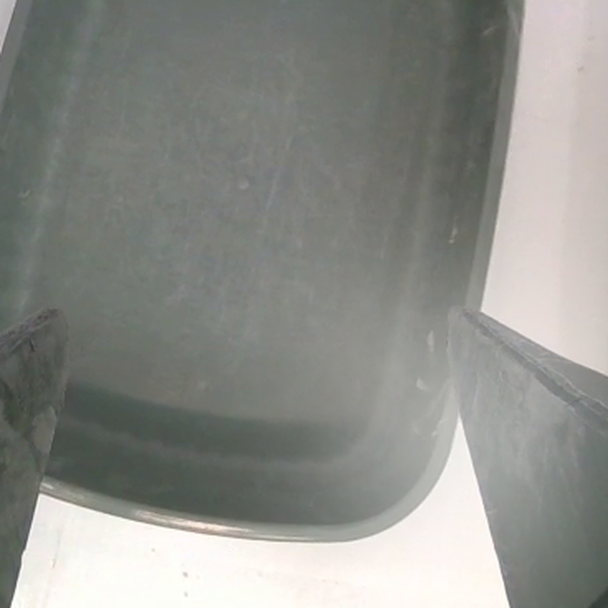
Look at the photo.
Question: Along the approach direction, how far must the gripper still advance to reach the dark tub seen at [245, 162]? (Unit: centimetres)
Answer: about 20.0 cm

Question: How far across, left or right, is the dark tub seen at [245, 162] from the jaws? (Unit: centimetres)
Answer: 0.9 cm to the left

